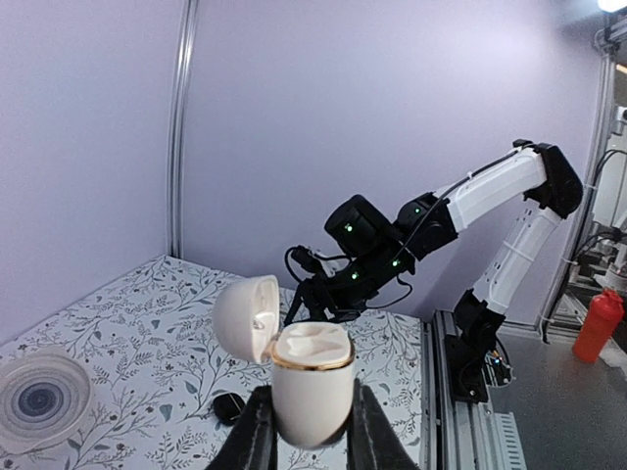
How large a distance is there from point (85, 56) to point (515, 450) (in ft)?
3.29

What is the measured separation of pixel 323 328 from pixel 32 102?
625 mm

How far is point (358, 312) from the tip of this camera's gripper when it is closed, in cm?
41.7

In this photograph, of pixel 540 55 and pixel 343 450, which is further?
pixel 540 55

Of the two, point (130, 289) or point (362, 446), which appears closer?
point (362, 446)

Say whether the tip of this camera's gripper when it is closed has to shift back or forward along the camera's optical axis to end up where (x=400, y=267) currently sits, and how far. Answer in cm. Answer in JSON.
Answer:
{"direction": "forward", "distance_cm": 35.2}

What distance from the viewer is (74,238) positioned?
569mm

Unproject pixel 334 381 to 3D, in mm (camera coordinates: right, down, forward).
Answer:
(6, 35, 72)

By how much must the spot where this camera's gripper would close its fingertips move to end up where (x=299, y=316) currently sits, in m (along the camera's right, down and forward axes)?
(-0.019, 0.091, 0.450)

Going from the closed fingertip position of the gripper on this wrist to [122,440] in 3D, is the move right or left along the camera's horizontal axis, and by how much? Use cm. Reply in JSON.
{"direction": "left", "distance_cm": 24.4}

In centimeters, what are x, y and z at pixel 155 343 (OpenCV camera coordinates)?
(-27.8, 20.1, 53.2)

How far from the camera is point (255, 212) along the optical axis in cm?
83.0

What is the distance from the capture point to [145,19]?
0.60 metres

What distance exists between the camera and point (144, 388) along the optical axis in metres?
0.43

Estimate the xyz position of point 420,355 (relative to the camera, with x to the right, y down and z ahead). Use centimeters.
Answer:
(21.3, 24.2, 59.3)

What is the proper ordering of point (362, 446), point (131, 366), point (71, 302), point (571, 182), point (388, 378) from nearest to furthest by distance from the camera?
point (362, 446)
point (571, 182)
point (131, 366)
point (388, 378)
point (71, 302)

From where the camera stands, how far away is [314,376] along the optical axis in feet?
0.23

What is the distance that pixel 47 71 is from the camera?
0.41 meters

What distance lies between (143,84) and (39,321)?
1.864 ft

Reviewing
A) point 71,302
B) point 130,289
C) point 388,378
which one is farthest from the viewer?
point 130,289

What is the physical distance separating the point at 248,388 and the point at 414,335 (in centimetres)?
37.2

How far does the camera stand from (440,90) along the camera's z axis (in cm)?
63.2

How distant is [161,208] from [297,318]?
1.742 ft

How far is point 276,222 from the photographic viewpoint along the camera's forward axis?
2.691ft

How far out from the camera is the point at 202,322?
0.62m

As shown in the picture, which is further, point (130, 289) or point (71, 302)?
point (130, 289)

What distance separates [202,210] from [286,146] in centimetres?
29.7
